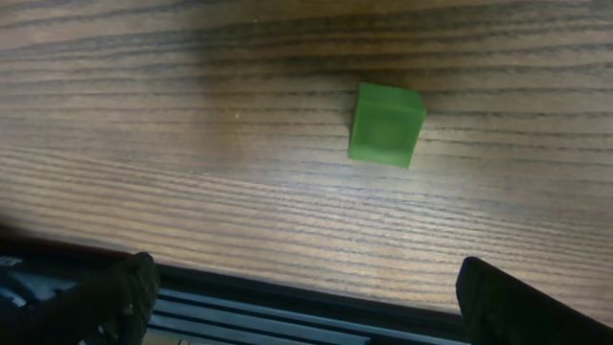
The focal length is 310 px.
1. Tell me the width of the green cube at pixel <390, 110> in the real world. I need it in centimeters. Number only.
2.6
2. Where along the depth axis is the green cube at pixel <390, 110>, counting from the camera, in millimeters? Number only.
120
